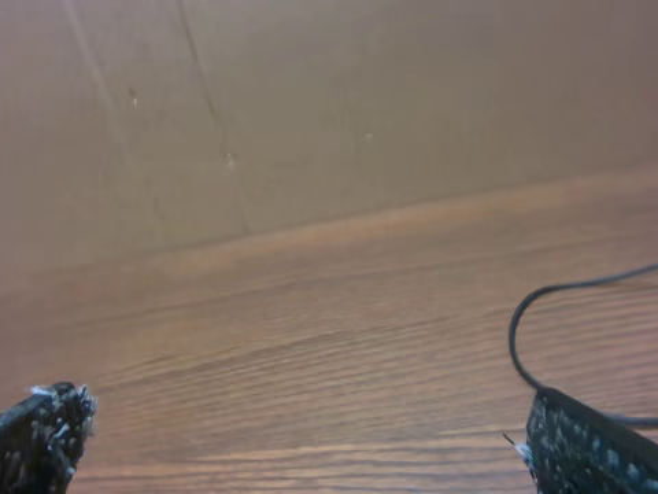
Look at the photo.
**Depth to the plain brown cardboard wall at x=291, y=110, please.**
0.569 m

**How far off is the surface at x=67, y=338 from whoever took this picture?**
0.503 m

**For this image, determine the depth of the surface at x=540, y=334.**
0.353 m

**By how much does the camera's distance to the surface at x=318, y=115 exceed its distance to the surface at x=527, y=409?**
0.276 m

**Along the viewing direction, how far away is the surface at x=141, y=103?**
0.573 m

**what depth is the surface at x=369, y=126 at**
0.575 m

